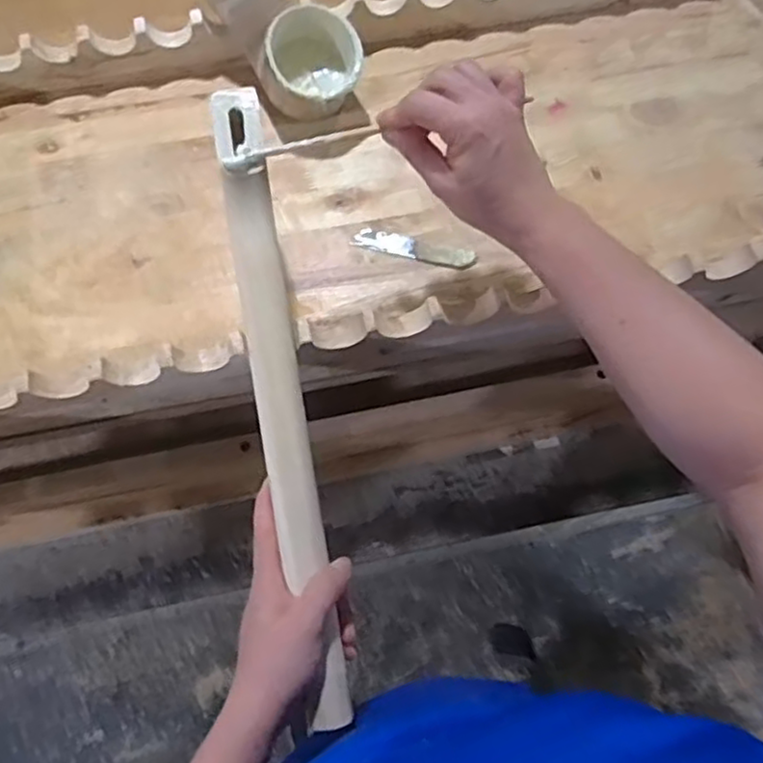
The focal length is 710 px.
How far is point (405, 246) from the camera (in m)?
0.596
